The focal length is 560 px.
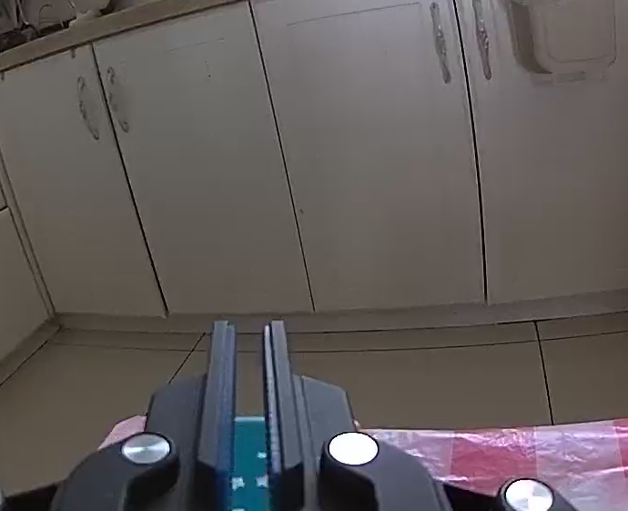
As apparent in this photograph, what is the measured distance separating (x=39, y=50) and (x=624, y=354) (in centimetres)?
142.3

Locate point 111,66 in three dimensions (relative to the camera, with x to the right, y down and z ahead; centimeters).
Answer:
(-42.8, -40.1, 108.7)

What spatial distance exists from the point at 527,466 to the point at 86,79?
3.736 feet

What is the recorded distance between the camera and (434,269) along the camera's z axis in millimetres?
1147

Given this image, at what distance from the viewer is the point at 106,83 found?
1.107 m

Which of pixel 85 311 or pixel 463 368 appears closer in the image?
pixel 463 368

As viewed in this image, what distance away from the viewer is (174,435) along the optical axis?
0.283ft

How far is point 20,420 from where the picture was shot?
1142mm

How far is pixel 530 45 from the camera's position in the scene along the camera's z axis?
2.764 feet

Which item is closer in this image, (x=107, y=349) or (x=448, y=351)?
(x=448, y=351)

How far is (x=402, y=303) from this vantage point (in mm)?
1203

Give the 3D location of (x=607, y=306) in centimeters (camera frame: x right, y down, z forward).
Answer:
(64.3, 12.2, 110.2)

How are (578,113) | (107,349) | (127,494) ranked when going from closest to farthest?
(127,494), (578,113), (107,349)

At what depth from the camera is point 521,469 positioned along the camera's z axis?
0.320m

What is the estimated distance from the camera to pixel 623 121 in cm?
92.0

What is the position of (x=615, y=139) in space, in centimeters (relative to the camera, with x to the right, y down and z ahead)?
(58.1, -20.4, 94.1)

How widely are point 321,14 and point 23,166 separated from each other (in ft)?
2.728

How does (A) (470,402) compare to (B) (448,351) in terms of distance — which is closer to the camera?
(A) (470,402)

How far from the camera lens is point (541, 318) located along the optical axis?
115.2 centimetres

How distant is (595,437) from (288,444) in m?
0.320

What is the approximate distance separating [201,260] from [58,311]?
0.516 m

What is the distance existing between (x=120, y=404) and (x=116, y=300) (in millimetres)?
313

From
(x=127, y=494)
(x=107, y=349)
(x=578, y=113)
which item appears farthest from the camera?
(x=107, y=349)
